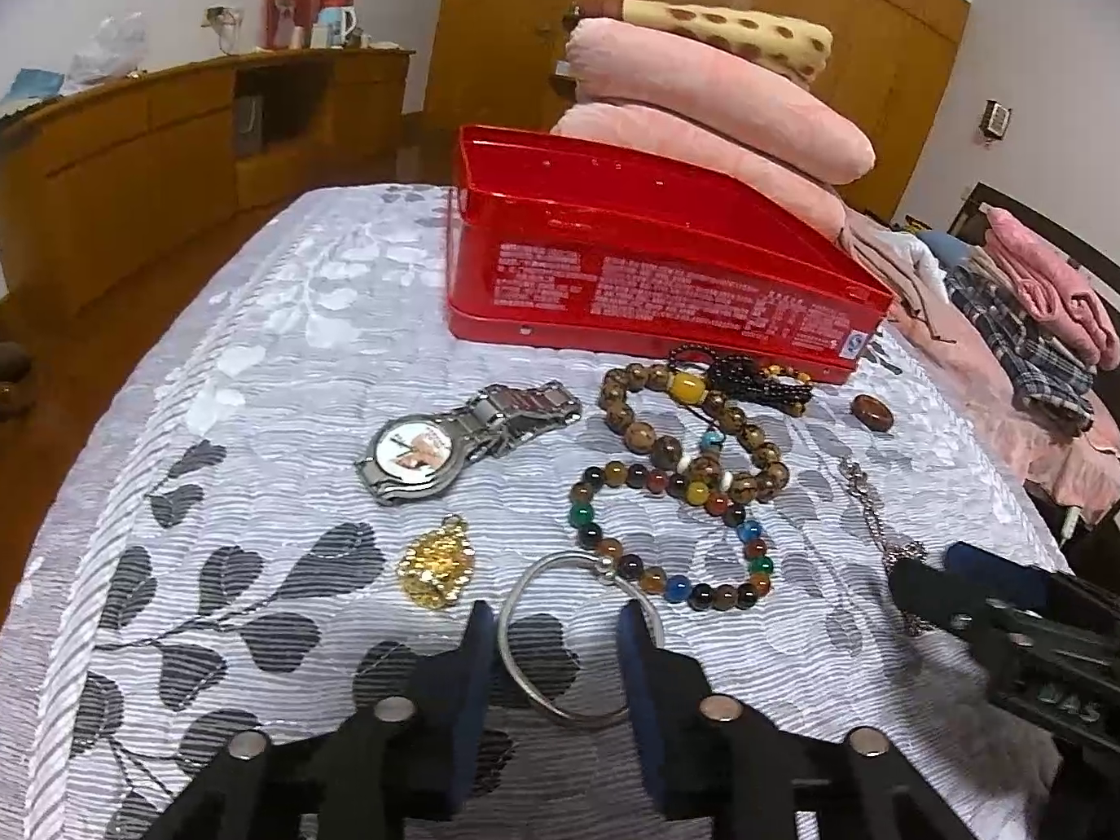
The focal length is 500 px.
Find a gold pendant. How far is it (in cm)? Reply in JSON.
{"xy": [435, 569], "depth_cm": 13.0}
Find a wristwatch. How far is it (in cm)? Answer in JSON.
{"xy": [417, 455], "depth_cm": 15.1}
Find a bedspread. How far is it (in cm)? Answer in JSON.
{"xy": [209, 587], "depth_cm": 11.3}
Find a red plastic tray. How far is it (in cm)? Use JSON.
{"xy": [585, 244], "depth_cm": 18.7}
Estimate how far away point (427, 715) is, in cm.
7.3
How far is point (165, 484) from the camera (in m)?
0.129
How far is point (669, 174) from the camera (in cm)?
36.5
